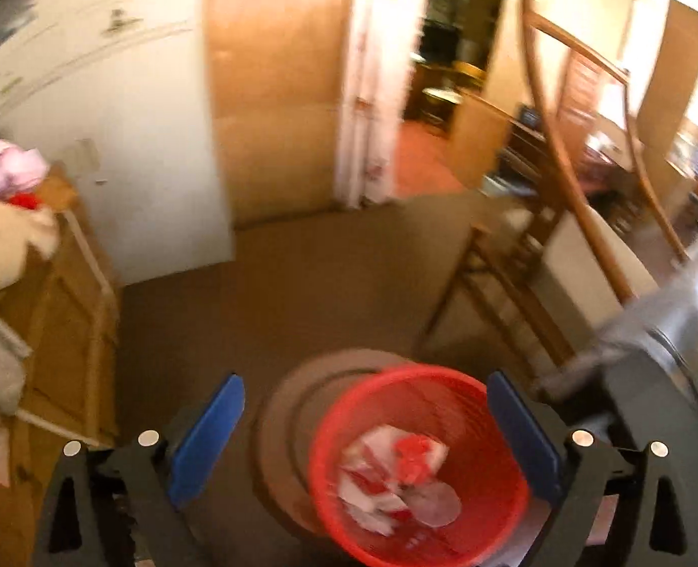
Tell me whether the spot at (328, 441) is closer to the camera than the red bin at (419, 473). Write 1 for yes and 0 for no.
1
Say how far the spot at (328, 441) is from the red bin at (419, 473).
Best guess: 6.1 inches.
camera to the spot at (170, 126) distance pls
The camera is 26.9 inches from the spot at (170, 126).
Find the distance between the spot at (323, 42) and the camera.
Approximately 37.5 inches.
From where this photo was taken, how far away is the spot at (407, 344)?
Maybe 38.1 inches.
Less than 23 inches from the camera: is that where the spot at (330, 296) is? Write 1 for yes and 0 for no.
0
